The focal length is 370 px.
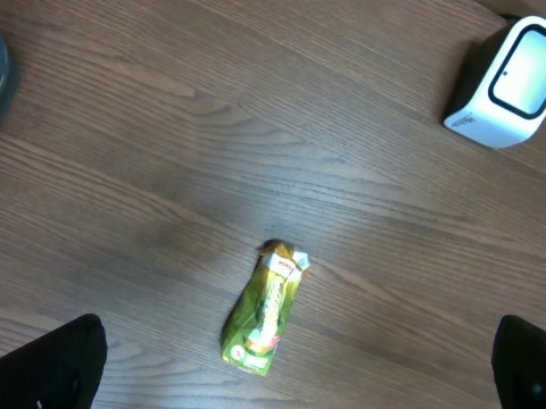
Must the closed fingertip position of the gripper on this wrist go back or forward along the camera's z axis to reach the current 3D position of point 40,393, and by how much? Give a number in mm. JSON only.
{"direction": "back", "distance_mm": 19}

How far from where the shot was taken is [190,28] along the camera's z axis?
16.00 inches

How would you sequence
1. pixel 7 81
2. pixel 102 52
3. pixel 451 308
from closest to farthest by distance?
pixel 7 81 < pixel 102 52 < pixel 451 308

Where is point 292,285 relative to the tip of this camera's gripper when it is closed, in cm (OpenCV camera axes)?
(1.7, 5.3, 29.9)

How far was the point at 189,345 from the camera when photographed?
0.42 m

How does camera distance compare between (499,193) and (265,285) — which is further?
(499,193)

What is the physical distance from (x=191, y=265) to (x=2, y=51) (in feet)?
0.86

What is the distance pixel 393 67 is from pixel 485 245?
25.6 cm

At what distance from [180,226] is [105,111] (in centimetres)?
14.4

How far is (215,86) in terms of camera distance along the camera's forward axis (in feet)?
1.35

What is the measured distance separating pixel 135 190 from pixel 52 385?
343 millimetres

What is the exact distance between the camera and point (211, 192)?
0.41 m

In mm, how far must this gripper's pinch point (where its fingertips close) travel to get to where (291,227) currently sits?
332

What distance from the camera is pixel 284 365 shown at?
0.43 m

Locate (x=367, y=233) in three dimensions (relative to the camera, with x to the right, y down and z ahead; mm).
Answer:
(115, 35, 439)

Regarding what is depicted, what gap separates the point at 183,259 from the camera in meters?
0.41

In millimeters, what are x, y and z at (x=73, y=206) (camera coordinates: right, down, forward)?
(-208, 2, 397)

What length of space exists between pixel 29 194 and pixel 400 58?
17.36 inches

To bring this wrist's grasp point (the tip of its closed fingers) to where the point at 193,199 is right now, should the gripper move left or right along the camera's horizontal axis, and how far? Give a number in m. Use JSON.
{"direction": "left", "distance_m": 0.091}

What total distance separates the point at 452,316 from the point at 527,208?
0.17 metres

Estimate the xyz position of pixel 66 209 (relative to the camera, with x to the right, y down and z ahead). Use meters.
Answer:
(-0.215, 0.005, 0.396)

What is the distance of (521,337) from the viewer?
0.07 meters

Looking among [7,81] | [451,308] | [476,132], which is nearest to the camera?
[7,81]

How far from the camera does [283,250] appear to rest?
0.39m

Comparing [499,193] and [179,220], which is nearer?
[179,220]

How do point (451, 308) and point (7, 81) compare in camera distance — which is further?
point (451, 308)

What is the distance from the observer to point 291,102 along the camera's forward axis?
423 mm
